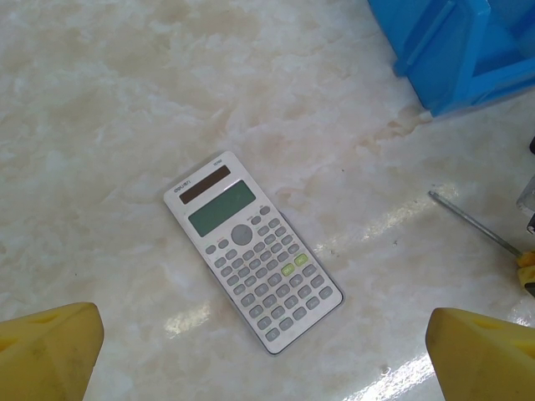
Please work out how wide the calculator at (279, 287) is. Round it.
8 centimetres
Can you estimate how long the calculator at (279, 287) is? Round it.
17 centimetres
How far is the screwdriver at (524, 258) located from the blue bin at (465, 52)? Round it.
19 centimetres
